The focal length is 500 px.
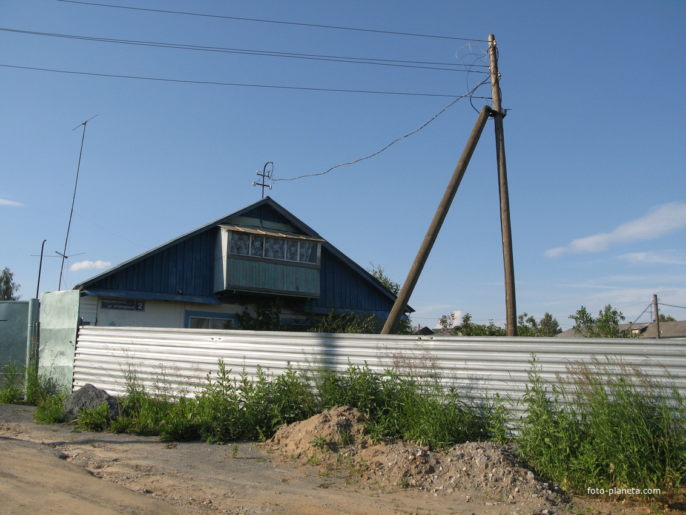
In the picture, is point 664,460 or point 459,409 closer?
point 664,460

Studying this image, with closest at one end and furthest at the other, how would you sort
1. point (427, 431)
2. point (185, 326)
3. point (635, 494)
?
1. point (635, 494)
2. point (427, 431)
3. point (185, 326)

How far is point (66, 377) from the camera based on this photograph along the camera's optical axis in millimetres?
10375

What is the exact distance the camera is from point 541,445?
5.36m

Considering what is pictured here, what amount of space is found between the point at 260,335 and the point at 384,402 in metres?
2.42

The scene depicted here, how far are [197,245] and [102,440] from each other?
343 inches

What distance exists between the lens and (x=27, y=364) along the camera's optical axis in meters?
11.0

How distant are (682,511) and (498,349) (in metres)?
2.47

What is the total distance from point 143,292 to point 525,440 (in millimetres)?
10929

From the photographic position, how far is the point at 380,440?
5.99 meters

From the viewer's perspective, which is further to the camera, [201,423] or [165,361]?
[165,361]

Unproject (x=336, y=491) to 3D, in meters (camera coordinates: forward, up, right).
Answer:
(4.89, -2.27, -0.06)

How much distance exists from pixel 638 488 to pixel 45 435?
737 cm

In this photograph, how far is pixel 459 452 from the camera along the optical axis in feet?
17.6

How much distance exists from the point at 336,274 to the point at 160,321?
20.3 ft

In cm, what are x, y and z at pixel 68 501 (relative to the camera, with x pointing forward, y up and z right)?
(420, -203, -229)

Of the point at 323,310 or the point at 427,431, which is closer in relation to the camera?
the point at 427,431

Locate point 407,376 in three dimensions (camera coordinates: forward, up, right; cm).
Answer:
(674, -159, 87)

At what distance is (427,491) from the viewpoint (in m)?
4.94

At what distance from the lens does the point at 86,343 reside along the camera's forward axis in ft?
33.5

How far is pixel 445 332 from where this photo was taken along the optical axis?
39.9 meters

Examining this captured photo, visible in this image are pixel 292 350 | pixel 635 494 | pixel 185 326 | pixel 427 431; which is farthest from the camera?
pixel 185 326

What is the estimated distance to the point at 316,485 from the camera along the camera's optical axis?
508 centimetres
